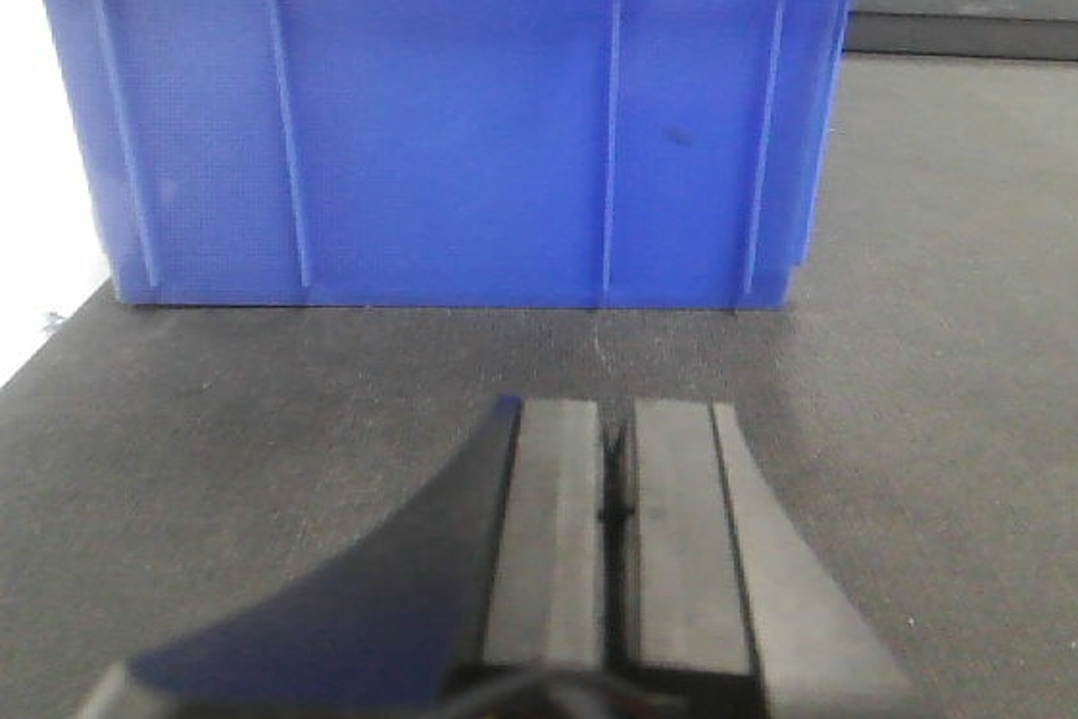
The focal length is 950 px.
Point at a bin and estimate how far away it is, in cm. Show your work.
Pixel: (462, 112)
Opposite edges: (65, 80), (835, 85)
Span in pixels = √((835 - 65)² + (85 - 80)²) = 770 px
Physical span ≈ 31.5 cm
Distance = focal length · physical span / span in pixels = 950 · 31.5 / 770 = 38.9 cm
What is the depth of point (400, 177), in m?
0.411
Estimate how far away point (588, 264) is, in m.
0.436
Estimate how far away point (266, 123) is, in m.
0.396
